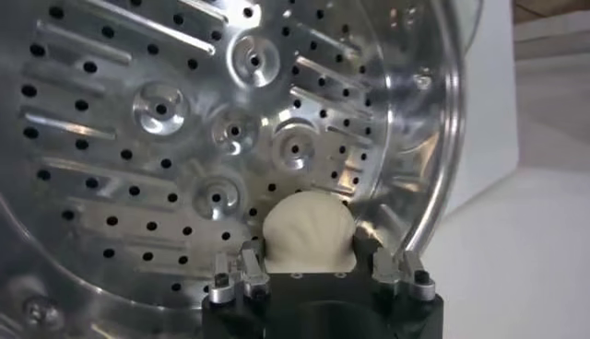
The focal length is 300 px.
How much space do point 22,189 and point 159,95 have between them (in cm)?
9.6

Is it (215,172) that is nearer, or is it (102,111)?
(102,111)

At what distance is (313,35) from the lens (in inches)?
9.22

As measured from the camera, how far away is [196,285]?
251 mm

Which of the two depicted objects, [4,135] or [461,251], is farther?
[461,251]

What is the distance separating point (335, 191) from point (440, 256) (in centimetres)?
33.3

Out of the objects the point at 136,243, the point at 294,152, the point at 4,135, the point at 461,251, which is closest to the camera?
the point at 4,135

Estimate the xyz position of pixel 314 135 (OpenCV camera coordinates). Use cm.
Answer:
(1.4, -3.2, 24.9)

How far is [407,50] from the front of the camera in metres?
0.237

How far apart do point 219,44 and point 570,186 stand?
657mm

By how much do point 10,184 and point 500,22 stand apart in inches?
27.17

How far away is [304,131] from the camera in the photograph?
0.243 metres

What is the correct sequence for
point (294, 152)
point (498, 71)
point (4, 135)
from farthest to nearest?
1. point (498, 71)
2. point (294, 152)
3. point (4, 135)

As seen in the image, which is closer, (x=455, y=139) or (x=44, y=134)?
(x=44, y=134)

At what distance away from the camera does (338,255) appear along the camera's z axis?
0.717 ft

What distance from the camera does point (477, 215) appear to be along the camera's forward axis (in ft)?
1.824

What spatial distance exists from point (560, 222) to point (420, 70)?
44.3 centimetres

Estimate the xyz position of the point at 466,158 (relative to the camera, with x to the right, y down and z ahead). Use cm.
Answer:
(31.2, -3.0, 55.5)

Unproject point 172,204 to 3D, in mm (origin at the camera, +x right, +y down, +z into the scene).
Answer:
(-89, 21, 216)

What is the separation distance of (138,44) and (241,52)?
0.215ft

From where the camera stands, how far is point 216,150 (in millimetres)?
221

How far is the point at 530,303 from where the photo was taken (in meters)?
0.389

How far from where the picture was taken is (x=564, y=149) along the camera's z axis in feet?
2.125
